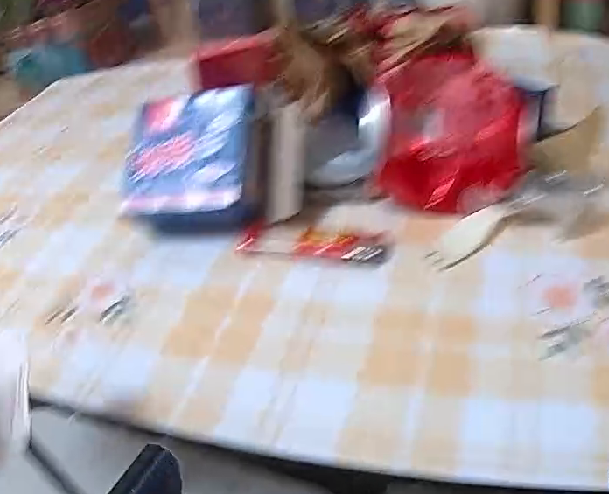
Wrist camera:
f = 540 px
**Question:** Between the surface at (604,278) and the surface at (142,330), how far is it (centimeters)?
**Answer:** I'd say 25.7 cm.

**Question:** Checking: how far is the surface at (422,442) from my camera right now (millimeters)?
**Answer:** 205 mm, roughly.

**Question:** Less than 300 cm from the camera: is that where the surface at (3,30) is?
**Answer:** yes

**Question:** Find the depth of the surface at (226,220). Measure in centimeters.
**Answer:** Estimated at 33.4 cm.

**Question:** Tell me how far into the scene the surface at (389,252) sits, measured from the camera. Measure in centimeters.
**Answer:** 30.8 cm from the camera.

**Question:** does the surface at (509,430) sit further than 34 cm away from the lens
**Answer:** no

